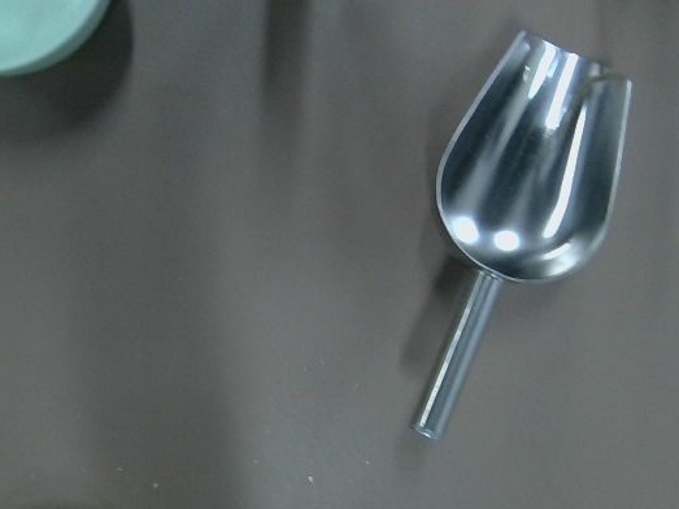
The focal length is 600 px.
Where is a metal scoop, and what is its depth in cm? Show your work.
Location: (530, 165)
Opposite edges: (445, 227), (584, 261)
Span in the image = sqrt((584 - 445)^2 + (261 - 227)^2) = 143 px
Actual span: about 7.9 cm
Distance = focal length * actual span / span in the image = 600 * 7.9 / 143 = 33.1 cm
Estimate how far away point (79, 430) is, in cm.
37.8
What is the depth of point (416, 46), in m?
0.358
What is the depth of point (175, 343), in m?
0.374
